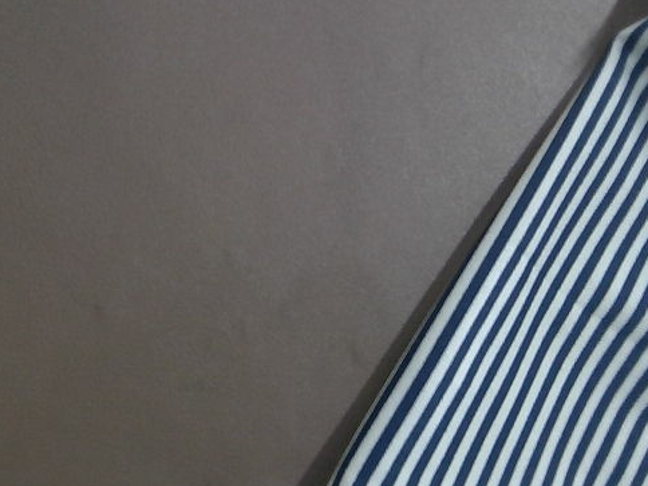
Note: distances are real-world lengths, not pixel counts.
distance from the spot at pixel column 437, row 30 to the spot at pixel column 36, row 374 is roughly 14.4 cm
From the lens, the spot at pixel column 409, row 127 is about 17.9 cm away.
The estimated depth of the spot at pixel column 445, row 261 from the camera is 18.0 cm.
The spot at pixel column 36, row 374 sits 15.0 cm from the camera.
